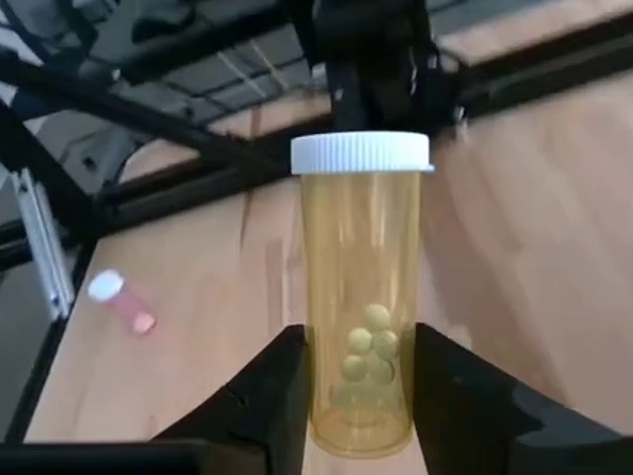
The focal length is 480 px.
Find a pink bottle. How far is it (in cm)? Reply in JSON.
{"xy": [108, 290], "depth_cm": 37.6}
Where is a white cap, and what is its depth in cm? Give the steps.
Position in the image: (360, 152)
Endpoints: (290, 154), (427, 150)
Apparent size = √((427 - 290)² + (154 - 150)²) = 137 px
Physical size ≈ 2.7 cm
Depth = focal length × physical size / apparent size = 480 × 2.7 / 137 = 9.5 cm
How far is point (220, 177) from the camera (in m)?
0.511
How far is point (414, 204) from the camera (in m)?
0.097
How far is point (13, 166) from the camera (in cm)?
46.2
